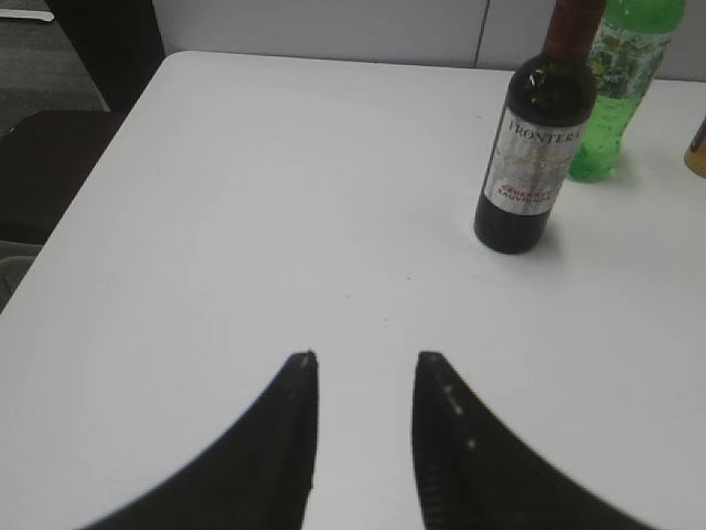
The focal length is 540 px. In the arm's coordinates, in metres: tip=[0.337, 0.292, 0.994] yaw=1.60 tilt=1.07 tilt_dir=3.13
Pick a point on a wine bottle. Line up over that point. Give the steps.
Wine bottle: pixel (549, 98)
Going straight down, the gripper lands: below the picture
Gap right in the picture ≈ 0.127 m
Gap up in the picture ≈ 0.251 m
Picture right, in the arm's axes = (cos(yaw), sin(yaw)) = (cos(1.60), sin(1.60)) = (-0.029, 1.000)
Picture up, in the arm's axes = (-sin(yaw), cos(yaw)) = (-1.000, -0.029)
Move = gap right × picture right + gap up × picture up = 0.127 × (-0.029, 1.000) + 0.251 × (-1.000, -0.029) = (-0.255, 0.120) m
New position = tip + move = (0.337, 0.292) + (-0.255, 0.120) = (0.082, 0.412) m
Length of the move = √((-0.255)² + 0.120²) = 0.282 m
Lined up before moving (within 0.02 m)? 0.282 ≥ 0.02, so no
